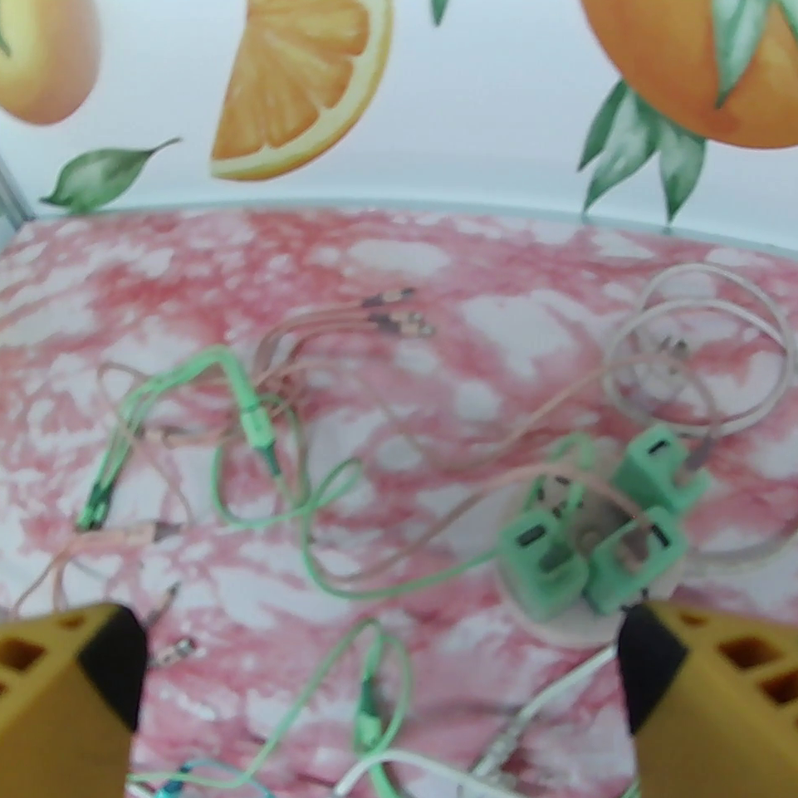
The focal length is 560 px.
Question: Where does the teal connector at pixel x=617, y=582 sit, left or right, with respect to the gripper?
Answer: Right

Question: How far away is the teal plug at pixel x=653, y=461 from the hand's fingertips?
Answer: 17.4 centimeters

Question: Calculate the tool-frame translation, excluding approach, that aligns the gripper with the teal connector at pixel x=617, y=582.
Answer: Right by 9.0 centimeters, then down by 7.5 centimeters

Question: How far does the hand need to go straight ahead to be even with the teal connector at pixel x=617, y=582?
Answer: 7.7 centimeters

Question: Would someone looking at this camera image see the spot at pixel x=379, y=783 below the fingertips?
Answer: Yes

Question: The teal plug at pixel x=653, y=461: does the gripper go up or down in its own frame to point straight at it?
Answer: Down

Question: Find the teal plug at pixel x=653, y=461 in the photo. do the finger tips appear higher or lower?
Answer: Lower

